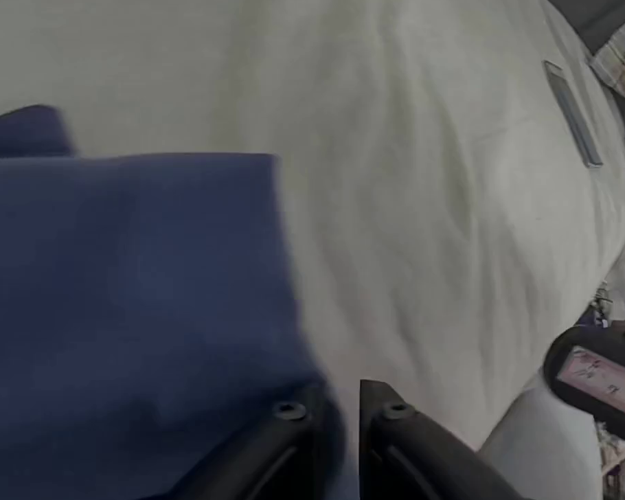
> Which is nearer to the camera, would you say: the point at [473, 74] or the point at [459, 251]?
the point at [459, 251]
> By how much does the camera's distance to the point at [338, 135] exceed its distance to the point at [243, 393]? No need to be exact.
~7 cm
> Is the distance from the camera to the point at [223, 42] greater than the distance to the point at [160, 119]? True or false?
true
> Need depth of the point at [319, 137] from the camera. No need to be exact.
~17 cm
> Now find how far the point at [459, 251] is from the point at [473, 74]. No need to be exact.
~18 cm
